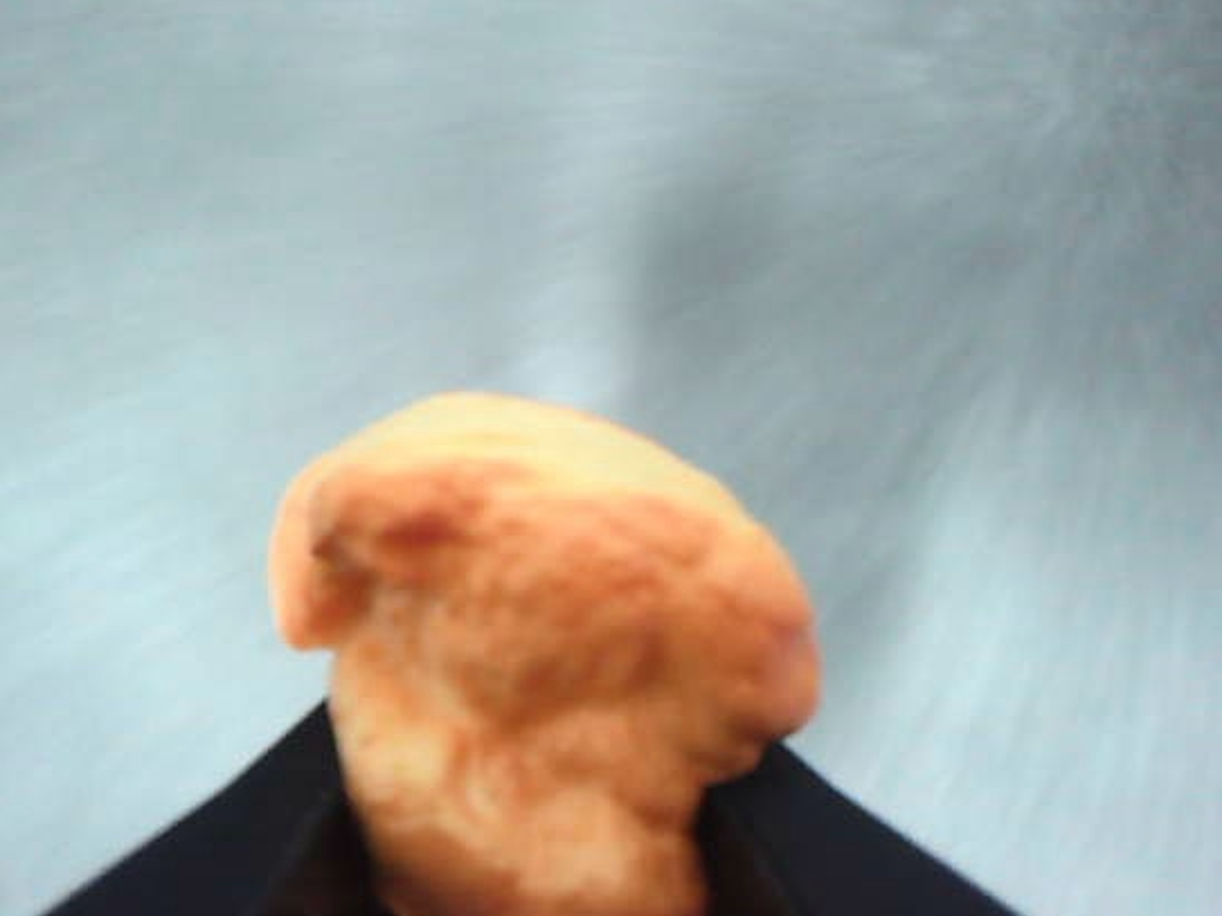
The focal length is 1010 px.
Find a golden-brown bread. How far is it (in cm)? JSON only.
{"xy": [550, 676], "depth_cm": 7.9}
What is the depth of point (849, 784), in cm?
18.6
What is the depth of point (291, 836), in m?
0.078
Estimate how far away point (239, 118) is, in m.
0.188
